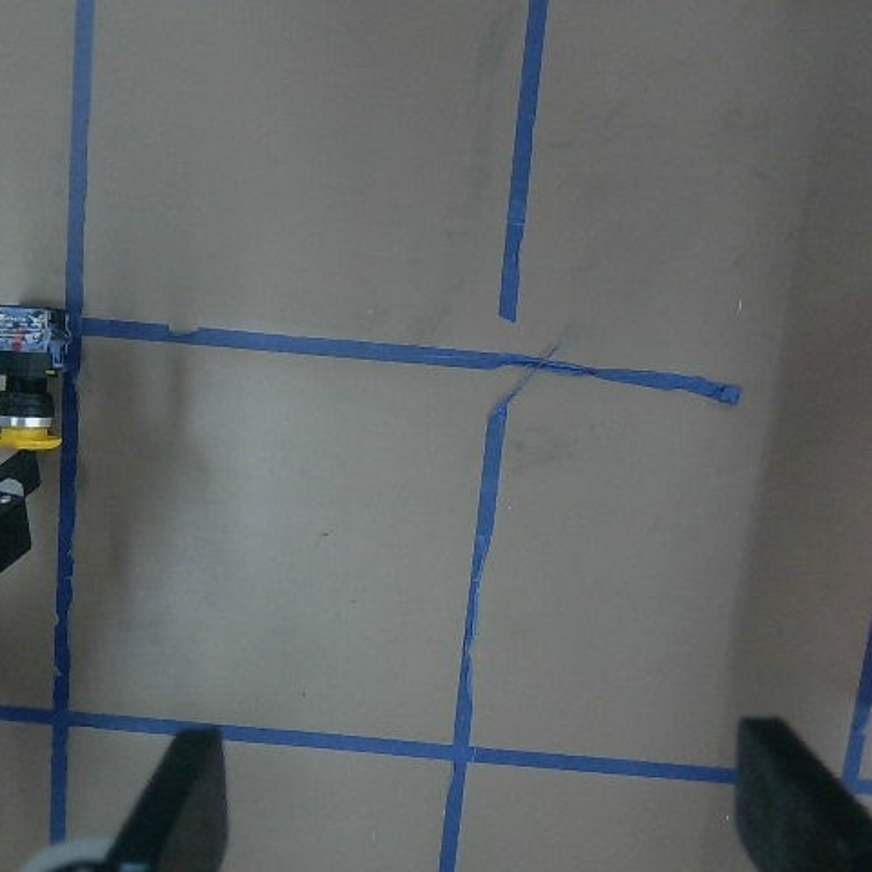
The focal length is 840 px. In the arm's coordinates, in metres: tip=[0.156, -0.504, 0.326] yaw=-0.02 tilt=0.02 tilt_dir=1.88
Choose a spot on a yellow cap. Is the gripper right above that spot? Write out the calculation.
Yellow cap: at (15, 436)
Spot straight below the gripper: (442, 491)
Gap right in the image ≈ -0.230 m
Gap up in the image ≈ 0.038 m
Image right, in the arm's axes = (cos(yaw), sin(yaw)) = (cos(-0.02), sin(-0.02)) = (1.000, -0.020)
Image up, in the arm's axes = (-sin(yaw), cos(yaw)) = (0.020, 1.000)
Move = gap right * image right + gap up * image up = -0.230 * (1.000, -0.020) + 0.038 * (0.020, 1.000) = (-0.229, 0.043) m
Goal = tip + move = (0.156, -0.504) + (-0.229, 0.043) = (-0.073, -0.461) m
Length of the move = sqrt((-0.229)^2 + 0.043^2) = 0.233 m
Lined up (within 0.02 m)? 0.233 >= 0.02, so no
